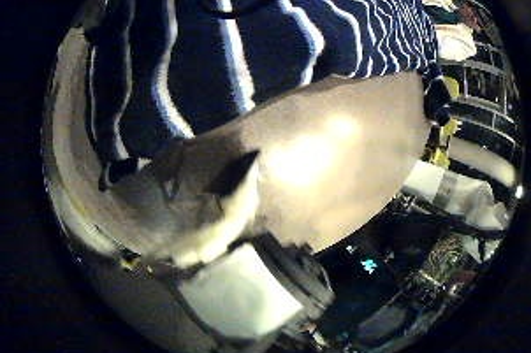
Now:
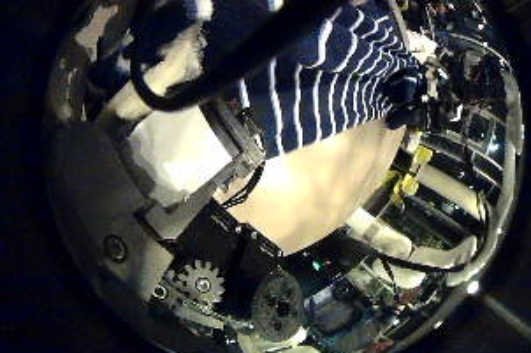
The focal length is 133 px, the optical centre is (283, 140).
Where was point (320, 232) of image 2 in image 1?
[384, 187]
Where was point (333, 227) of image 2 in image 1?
[399, 179]
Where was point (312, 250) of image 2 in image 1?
[361, 241]
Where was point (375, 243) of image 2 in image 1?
[454, 203]
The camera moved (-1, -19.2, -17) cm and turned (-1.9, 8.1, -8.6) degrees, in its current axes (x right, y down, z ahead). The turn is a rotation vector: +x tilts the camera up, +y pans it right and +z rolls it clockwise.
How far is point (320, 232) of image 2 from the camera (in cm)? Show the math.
Same point in image 1: (384, 187)
Lens distortion: too large to triangulate
Depth by eye ≈ 32.5 cm
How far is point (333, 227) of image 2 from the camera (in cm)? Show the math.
Same point in image 1: (399, 179)
Lens distortion: too large to triangulate
Depth by eye ≈ 35.3 cm
